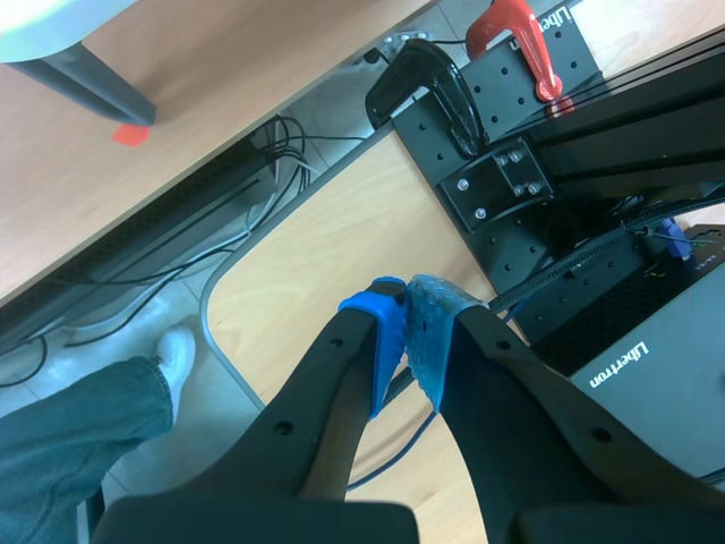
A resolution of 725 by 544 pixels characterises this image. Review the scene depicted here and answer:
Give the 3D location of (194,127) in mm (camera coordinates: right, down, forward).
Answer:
(-146, -131, 376)

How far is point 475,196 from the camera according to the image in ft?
1.299

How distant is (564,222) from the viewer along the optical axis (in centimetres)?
40.0

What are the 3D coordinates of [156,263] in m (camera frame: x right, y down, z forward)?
(-0.320, -0.027, 0.676)

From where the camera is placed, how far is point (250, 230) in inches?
41.56

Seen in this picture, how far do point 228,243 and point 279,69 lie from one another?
0.718 m

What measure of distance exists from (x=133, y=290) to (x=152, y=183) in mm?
774

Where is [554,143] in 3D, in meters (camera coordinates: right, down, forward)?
(0.136, -0.100, 0.320)

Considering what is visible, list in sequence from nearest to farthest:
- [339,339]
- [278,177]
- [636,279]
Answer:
1. [339,339]
2. [636,279]
3. [278,177]

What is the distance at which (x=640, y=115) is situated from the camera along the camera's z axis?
23.9 cm

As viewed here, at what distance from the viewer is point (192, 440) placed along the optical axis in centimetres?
109.8

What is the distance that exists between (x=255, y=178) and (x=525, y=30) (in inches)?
14.65

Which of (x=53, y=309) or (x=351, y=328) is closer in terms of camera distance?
(x=351, y=328)

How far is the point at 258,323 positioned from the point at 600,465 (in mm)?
359

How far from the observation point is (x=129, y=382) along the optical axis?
2.826ft

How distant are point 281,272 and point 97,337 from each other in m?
0.872

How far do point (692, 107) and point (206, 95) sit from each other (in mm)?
342

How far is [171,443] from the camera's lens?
109.2 centimetres

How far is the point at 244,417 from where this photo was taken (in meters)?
1.113

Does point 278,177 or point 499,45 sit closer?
point 499,45

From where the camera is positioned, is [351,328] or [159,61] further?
[159,61]

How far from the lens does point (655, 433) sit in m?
0.388

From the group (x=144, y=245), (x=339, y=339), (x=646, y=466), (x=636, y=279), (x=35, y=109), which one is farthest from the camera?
(x=144, y=245)
